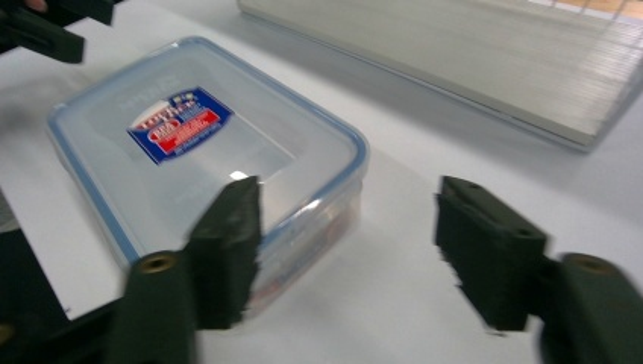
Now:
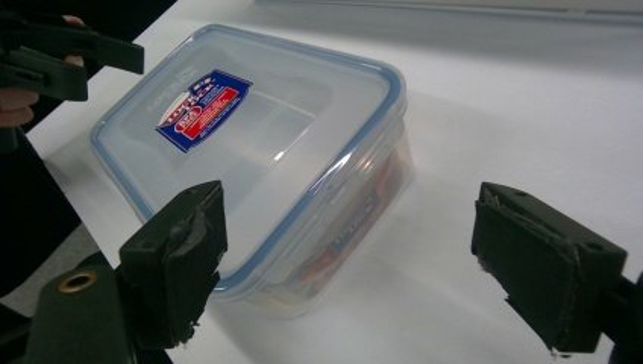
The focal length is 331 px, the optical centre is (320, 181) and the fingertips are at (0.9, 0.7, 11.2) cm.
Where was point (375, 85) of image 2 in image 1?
[345, 146]
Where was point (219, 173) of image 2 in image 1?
[190, 194]
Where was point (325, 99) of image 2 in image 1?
[301, 146]
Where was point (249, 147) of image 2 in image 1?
[224, 176]
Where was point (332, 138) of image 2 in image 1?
[304, 184]
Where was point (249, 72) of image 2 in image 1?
[232, 100]
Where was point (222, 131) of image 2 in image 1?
[198, 153]
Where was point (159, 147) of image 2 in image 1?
[129, 152]
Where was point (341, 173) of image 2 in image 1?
[306, 218]
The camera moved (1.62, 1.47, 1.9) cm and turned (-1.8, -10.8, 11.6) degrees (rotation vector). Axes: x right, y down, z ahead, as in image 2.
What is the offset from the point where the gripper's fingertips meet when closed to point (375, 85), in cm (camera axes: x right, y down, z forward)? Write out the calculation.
Match in image 1: (345, 146)
Lens distortion: small
Corrected for the turn = (345, 146) rotated by (1.8, 10.8, -11.6) degrees = (400, 123)
Shift in y = 123 - 85 = 38 px
Pixels from centre = 123 - 181 = -58 px
Depth = (focal length · move down - pixels from centre · move ahead) / shift = (331 · 1.47 - (-58) · 1.9) / 38 = (486.57 - (-110.2)) / 38 = 596.77 / 38 = 15.7 cm
Right of the camera = (x - centre x) · depth / focal length = (375 - 320) · 15.7 / 331 = 2.6 cm
Down from the camera = (y - centre y) · depth / focal length = (85 - 181) · 15.7 / 331 = -4.6 cm
From the fingertips = (right, down, depth) - fingertips = (2.6, -4.6, 15.7) - (0.9, 0.7, 11.2) = (1.7, -5.3, 4.5) cm
Between the fingers? no
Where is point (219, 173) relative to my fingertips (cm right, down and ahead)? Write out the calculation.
Match in image 1: (190, 194)
Lens distortion: small
Corrected for the turn = (190, 194) rotated by (1.8, 10.8, -11.6) degrees = (261, 202)
Shift in x = 261 - 219 = 42 px
Pixels from centre = 261 - 320 = -59 px
Depth = (focal length · move right - pixels from centre · move ahead) / shift = (331 · 1.62 - (-59) · 1.9) / 42 = (536.22 - (-112.1)) / 42 = 648.32 / 42 = 15.4 cm
Right of the camera = (x - centre x) · depth / focal length = (219 - 320) · 15.4 / 331 = -4.7 cm
Down from the camera = (y - centre y) · depth / focal length = (173 - 181) · 15.4 / 331 = -0.4 cm
From the fingertips = (right, down, depth) - fingertips = (-4.7, -0.4, 15.4) - (0.9, 0.7, 11.2) = (-5.6, -1.1, 4.2) cm
Between the fingers? no
